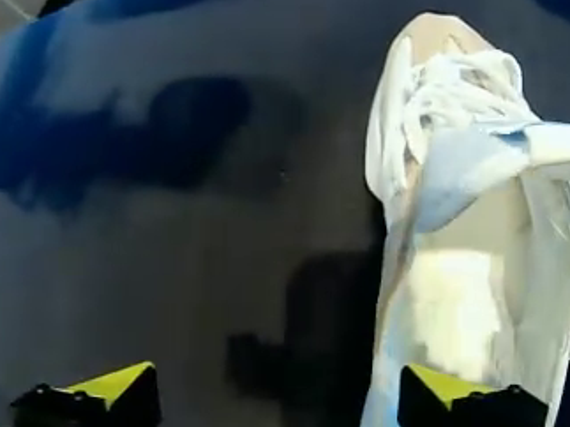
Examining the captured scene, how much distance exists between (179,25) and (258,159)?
17.9 centimetres

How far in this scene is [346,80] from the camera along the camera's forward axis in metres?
0.264

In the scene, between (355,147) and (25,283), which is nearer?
(355,147)

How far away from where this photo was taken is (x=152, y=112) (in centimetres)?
30.1

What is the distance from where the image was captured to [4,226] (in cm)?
32.2

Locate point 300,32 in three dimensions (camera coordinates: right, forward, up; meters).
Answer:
(0.013, 0.285, 0.151)

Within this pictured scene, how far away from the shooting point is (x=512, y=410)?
0.062 metres

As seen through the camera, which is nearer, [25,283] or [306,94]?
[306,94]

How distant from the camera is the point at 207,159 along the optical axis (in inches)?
10.80

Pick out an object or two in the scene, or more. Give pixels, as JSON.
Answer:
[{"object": "sneaker", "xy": [479, 219]}]

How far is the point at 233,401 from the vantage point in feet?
0.738

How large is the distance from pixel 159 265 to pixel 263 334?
0.093 metres

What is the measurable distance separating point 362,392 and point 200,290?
128 mm

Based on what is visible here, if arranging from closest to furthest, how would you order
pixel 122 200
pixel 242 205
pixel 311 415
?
1. pixel 311 415
2. pixel 242 205
3. pixel 122 200

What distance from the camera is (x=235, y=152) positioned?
0.886 feet

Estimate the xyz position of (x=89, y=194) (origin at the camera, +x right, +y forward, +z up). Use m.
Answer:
(-0.172, 0.297, 0.018)

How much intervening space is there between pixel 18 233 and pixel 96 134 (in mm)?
135

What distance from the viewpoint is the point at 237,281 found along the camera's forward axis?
0.245 m
